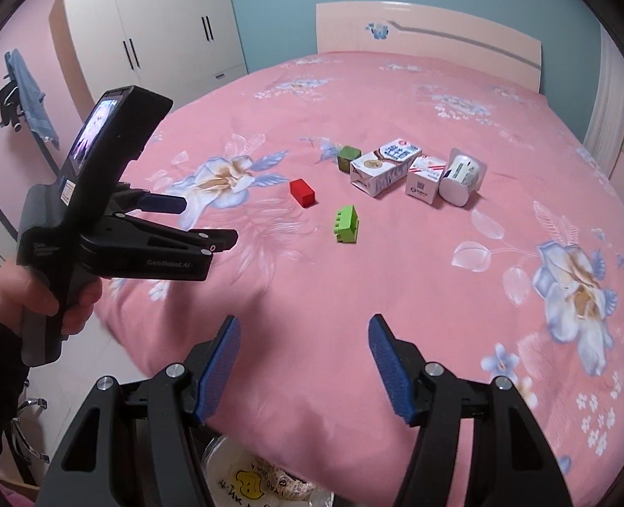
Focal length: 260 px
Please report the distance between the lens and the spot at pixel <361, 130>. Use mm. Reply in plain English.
That's 488 millimeters.
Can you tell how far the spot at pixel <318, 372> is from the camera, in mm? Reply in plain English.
Its depth is about 198 millimeters.
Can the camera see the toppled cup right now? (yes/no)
yes
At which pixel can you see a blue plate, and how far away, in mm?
I don't see the blue plate anywhere in the frame.
